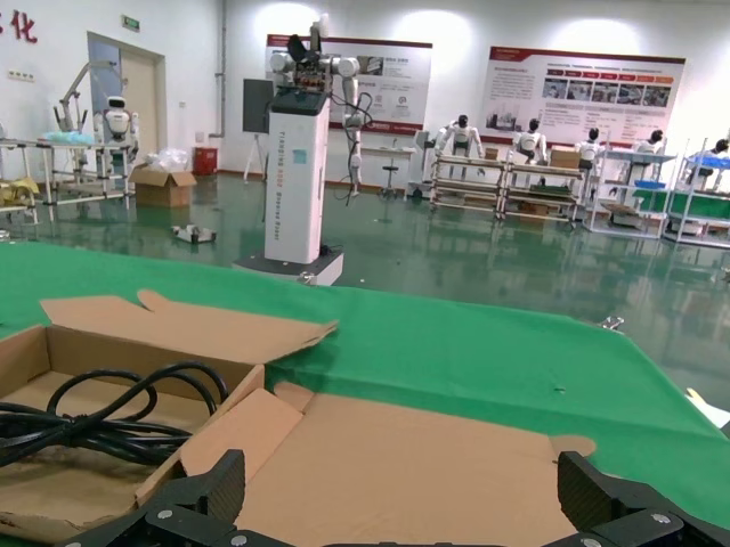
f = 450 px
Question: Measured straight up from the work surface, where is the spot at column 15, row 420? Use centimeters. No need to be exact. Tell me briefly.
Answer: Its height is 3 cm.

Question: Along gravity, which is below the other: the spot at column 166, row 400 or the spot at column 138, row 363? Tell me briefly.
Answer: It's the spot at column 166, row 400.

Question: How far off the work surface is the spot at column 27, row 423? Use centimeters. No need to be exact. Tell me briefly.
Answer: Its height is 3 cm.

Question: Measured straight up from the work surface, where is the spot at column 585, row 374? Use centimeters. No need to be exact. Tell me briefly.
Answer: Its height is 0 cm.

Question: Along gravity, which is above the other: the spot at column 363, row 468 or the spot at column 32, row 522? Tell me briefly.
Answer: It's the spot at column 32, row 522.

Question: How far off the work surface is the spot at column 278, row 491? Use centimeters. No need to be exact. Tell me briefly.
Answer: It's 3 cm up.

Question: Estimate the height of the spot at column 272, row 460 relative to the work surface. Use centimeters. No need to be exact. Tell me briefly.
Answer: It's 2 cm up.

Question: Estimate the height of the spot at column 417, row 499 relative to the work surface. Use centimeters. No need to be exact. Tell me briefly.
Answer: It's 2 cm up.

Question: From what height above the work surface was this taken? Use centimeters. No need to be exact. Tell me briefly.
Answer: It's 27 cm up.

